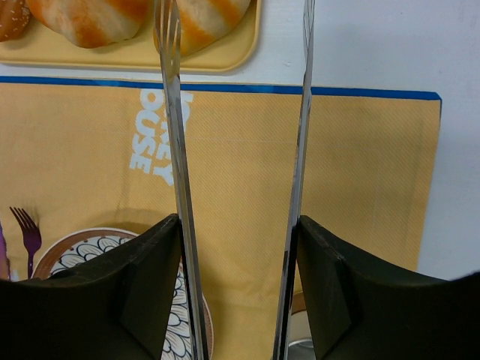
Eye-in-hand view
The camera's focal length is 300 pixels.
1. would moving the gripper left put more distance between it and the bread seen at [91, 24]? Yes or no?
No.
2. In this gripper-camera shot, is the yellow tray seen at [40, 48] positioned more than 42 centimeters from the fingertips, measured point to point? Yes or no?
No.
